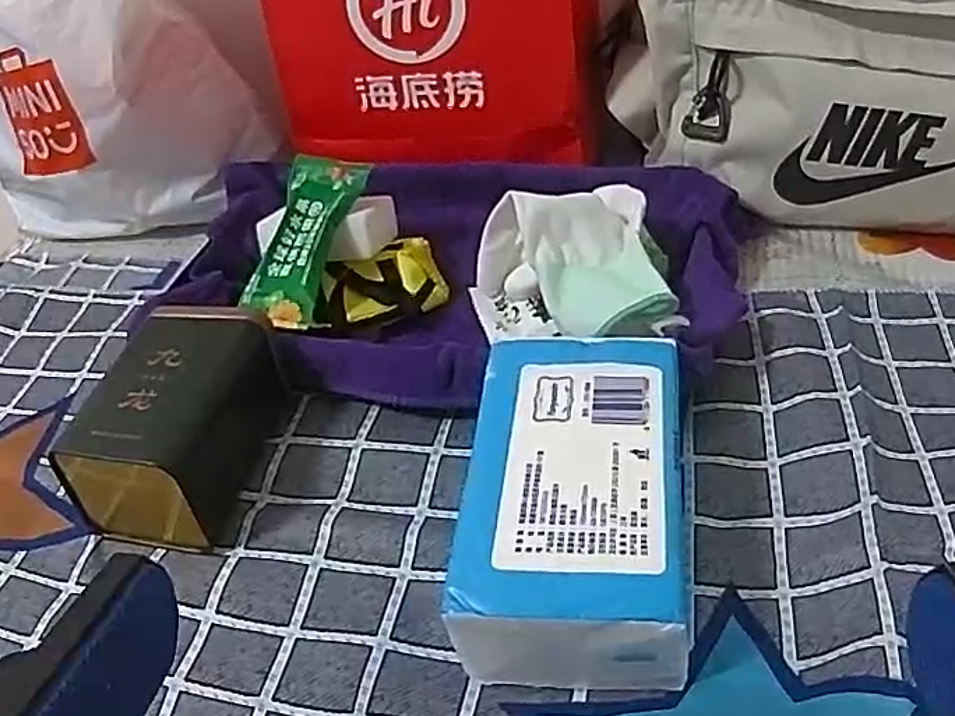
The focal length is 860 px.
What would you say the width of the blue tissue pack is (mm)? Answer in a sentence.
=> It's about 87 mm across.
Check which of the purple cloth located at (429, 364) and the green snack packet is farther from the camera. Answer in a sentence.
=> The green snack packet sits farther back.
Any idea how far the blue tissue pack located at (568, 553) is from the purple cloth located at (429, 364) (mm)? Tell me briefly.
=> Around 158 mm.
